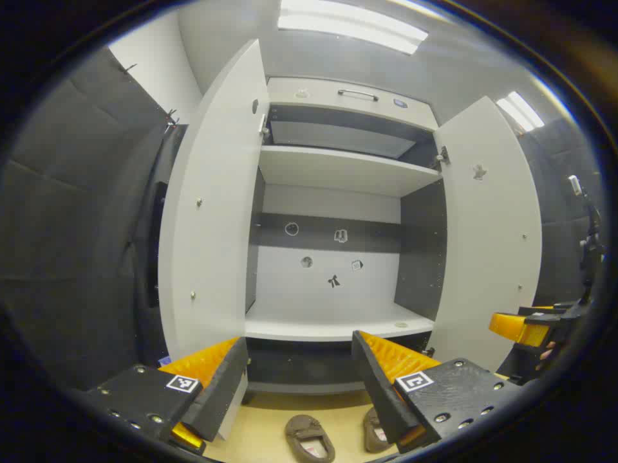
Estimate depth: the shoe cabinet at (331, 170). 21.1 inches
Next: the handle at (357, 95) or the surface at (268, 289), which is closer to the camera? the handle at (357, 95)
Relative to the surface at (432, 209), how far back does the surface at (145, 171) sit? 14.2 inches
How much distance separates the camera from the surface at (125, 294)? 25.8 inches
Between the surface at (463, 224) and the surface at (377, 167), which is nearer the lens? the surface at (463, 224)
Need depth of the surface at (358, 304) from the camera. 26.0 inches
